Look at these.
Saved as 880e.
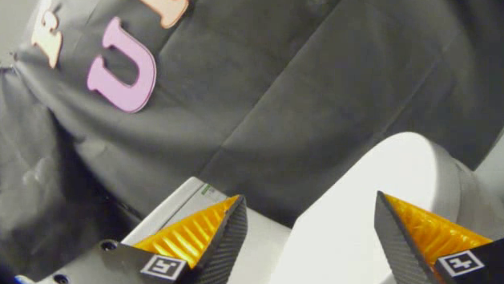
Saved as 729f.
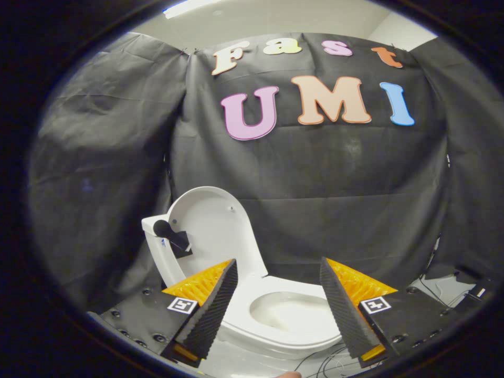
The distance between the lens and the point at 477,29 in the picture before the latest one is 46.0 cm.
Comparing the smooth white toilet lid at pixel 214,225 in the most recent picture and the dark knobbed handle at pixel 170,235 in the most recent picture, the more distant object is the smooth white toilet lid.
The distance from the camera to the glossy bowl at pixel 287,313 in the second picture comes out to 42.2 cm.
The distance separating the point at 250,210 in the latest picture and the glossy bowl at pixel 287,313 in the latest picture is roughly 51.7 cm.
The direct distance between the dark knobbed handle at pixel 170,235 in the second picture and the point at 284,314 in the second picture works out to 46.2 cm.
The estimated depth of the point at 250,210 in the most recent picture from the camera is 77.2 cm.
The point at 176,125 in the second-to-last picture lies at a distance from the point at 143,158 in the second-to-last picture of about 19.9 cm.
